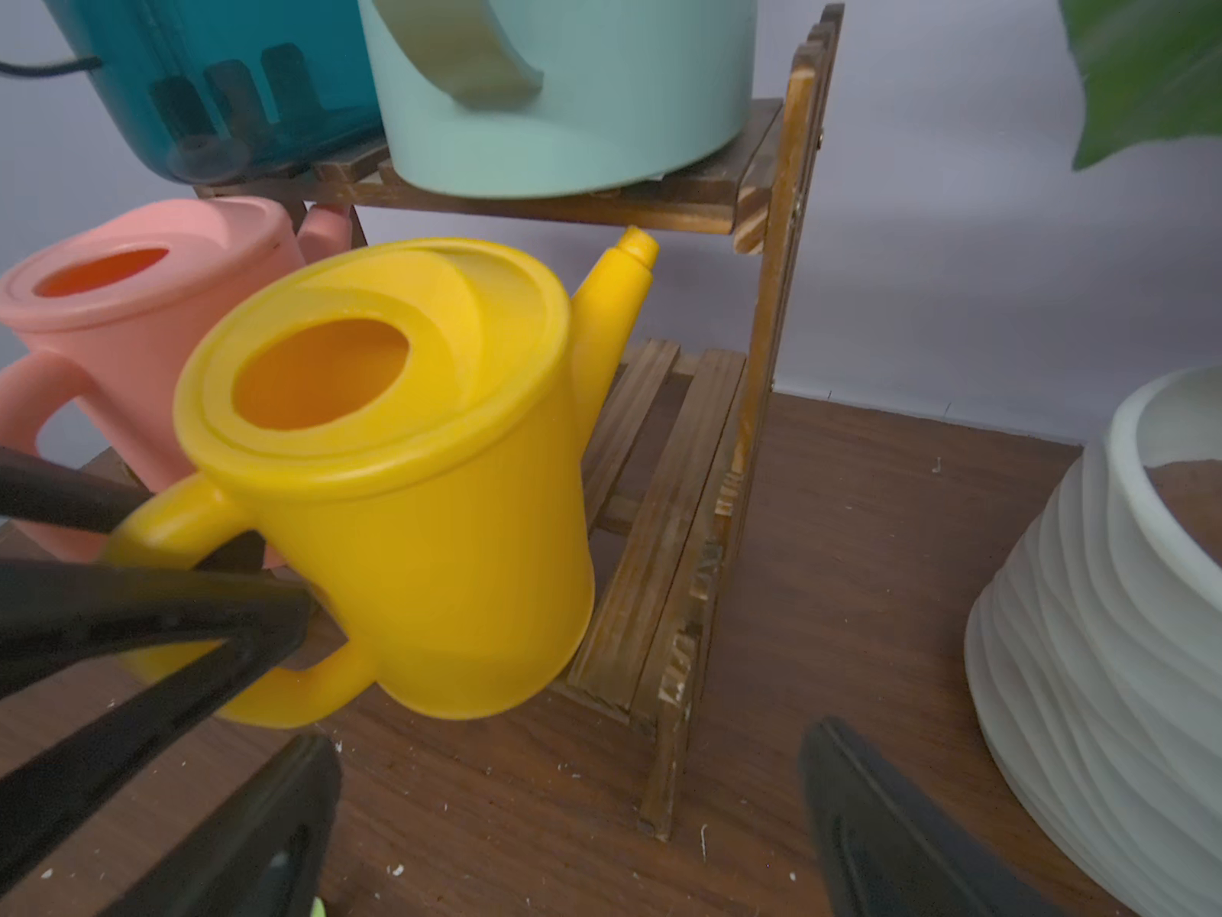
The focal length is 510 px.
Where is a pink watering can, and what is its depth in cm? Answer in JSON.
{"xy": [112, 303], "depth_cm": 16.3}
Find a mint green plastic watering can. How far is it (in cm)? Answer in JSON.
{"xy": [535, 97], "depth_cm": 12.6}
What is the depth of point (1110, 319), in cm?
36.9
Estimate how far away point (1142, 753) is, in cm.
19.2
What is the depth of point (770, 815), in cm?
27.5
